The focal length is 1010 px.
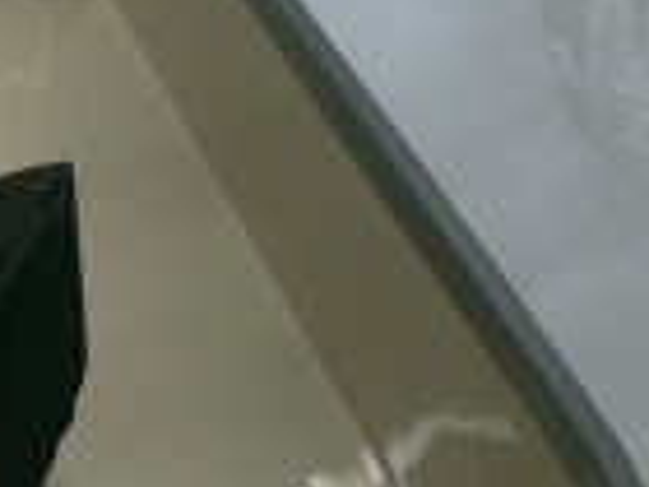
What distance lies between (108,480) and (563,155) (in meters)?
0.144

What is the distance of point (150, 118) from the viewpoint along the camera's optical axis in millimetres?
276

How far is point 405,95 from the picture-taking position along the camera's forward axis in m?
0.284

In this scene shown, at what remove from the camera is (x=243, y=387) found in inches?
9.33

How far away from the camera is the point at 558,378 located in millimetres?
146

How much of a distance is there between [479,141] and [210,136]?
0.074 m

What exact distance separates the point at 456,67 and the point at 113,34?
3.95 inches

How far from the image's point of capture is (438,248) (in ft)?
0.522

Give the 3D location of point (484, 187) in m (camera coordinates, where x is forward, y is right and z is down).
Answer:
(0.268, 0.042, -0.015)

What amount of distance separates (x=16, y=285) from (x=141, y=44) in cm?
21.8

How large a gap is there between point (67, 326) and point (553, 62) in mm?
225

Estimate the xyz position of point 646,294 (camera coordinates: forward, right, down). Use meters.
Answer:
(0.253, 0.080, 0.012)

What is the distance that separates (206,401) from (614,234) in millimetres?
112

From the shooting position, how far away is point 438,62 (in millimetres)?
290

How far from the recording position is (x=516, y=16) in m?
0.298

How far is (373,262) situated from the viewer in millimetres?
183

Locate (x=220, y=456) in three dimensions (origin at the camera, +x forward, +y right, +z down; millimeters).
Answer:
(228, -23, 47)

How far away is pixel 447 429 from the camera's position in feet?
0.600
